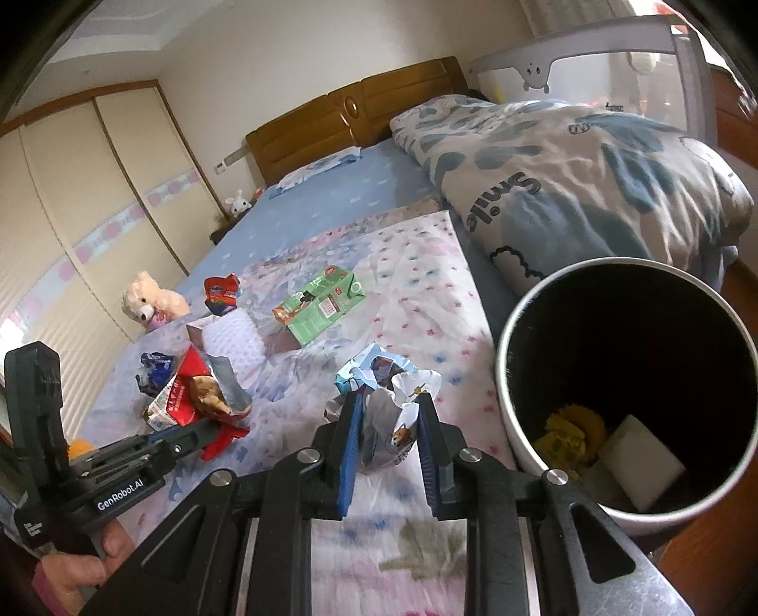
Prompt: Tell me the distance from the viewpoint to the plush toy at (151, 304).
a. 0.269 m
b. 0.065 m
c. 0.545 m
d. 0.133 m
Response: c

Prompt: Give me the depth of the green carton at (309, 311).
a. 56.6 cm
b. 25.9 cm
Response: b

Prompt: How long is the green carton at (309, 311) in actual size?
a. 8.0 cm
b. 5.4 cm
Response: a

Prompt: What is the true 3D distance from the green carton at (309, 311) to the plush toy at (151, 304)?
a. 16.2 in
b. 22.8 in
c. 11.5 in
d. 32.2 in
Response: b

